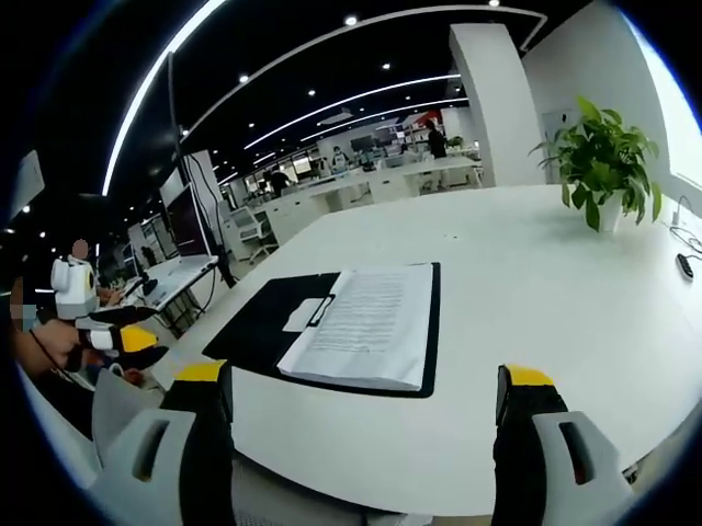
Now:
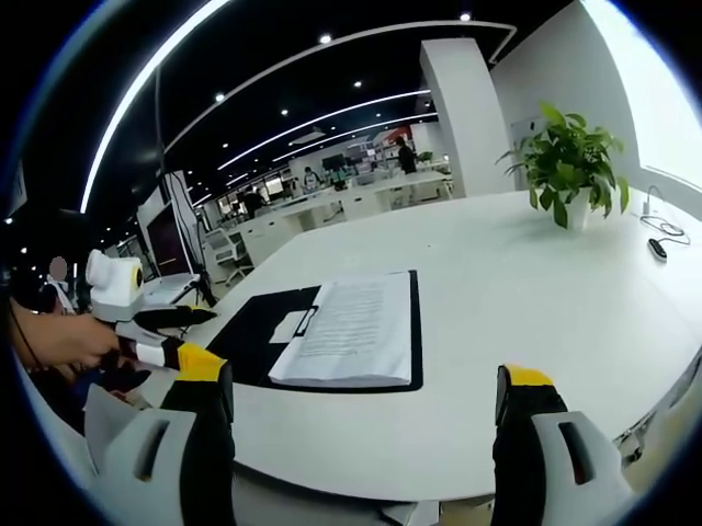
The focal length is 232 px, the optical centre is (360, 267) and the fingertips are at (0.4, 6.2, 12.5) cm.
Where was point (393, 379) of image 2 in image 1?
[403, 384]
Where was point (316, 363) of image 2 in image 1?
[327, 358]
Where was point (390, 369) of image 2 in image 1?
[401, 373]
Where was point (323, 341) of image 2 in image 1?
[335, 335]
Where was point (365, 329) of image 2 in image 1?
[381, 325]
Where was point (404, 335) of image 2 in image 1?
[420, 336]
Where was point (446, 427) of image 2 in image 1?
[452, 441]
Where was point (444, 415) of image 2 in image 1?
[451, 428]
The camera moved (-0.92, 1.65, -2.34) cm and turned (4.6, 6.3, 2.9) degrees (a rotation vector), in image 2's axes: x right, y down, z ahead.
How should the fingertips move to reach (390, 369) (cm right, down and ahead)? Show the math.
In image 1: (401, 373)
Lens distortion: small
With the camera's turn undone = (401, 373) rotated by (-4.6, -6.3, -2.9) degrees = (382, 393)
Disparity in y = 393 - 369 = 24 px
Pixels from centre = 393 - 267 = 126 px
Depth = (focal length × move down - pixels from centre × move ahead) / disparity = (232 × 1.65 - 126 × (-2.34)) / 24 = (382.8 - (-294.84)) / 24 = 677.64 / 24 = 28.2 cm
Right of the camera ≈ 3.9 cm
Down from the camera ≈ 13.4 cm
From the fingertips = (right, down, depth) - fingertips = (3.9, 13.4, 28.2) - (0.4, 6.2, 12.5) = (3.5, 7.2, 15.7) cm
Between the fingers? no
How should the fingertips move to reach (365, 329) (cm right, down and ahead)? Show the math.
In image 1: (381, 325)
Lens distortion: small
With the camera's turn undone = (381, 325) rotated by (-4.6, -6.3, -2.9) degrees = (359, 344)
Disparity in y = 344 - 329 = 15 px
Pixels from centre = 344 - 267 = 77 px
Depth = (focal length × move down - pixels from centre × move ahead) / disparity = (232 × 1.65 - 77 × (-2.34)) / 15 = (382.8 - (-180.18)) / 15 = 562.98 / 15 = 37.5 cm
Right of the camera ≈ 0.9 cm
Down from the camera ≈ 10.2 cm
From the fingertips = (right, down, depth) - fingertips = (0.9, 10.2, 37.5) - (0.4, 6.2, 12.5) = (0.5, 4.0, 25.0) cm
Between the fingers? no
